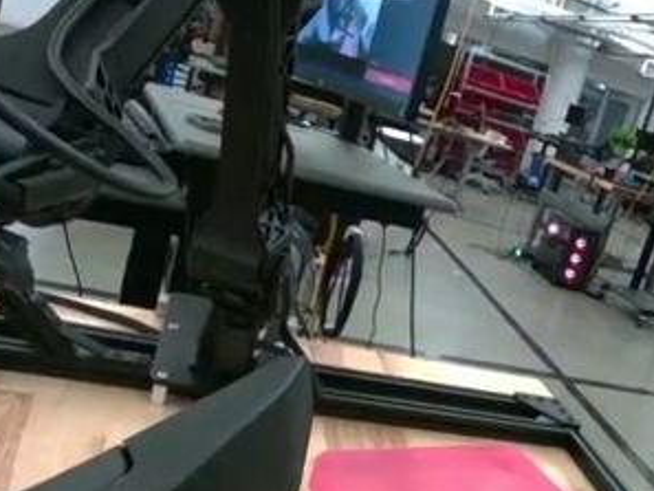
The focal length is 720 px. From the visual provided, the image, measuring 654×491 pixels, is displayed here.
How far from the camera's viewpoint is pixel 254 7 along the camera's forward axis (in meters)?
0.51

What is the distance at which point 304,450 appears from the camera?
0.10 metres

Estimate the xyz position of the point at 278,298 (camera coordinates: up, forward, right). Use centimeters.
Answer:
(-4.8, 66.4, -4.1)

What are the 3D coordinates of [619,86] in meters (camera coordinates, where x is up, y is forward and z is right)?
(1.248, 5.326, 2.275)

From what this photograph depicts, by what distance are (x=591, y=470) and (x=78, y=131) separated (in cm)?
56.2

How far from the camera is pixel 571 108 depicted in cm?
528.9

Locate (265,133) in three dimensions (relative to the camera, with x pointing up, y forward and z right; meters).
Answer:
(0.086, 0.574, -0.045)

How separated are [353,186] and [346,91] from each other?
0.509ft

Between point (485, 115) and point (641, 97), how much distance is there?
1.24 metres

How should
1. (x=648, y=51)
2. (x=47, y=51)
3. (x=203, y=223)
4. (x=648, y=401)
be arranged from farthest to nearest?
(x=648, y=51)
(x=648, y=401)
(x=203, y=223)
(x=47, y=51)

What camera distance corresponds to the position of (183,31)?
0.43 m

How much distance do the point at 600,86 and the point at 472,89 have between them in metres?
1.01

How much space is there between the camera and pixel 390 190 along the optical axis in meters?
1.22

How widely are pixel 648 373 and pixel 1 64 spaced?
3.91m

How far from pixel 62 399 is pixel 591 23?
5.50m

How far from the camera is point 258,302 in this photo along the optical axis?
66.3cm

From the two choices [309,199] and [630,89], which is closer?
[309,199]

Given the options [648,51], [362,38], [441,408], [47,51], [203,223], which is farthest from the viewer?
[648,51]

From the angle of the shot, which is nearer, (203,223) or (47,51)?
(47,51)

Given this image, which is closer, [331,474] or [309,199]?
[331,474]

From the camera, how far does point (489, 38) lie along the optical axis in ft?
18.12

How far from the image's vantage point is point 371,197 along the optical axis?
1219 millimetres

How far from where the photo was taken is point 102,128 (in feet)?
1.15
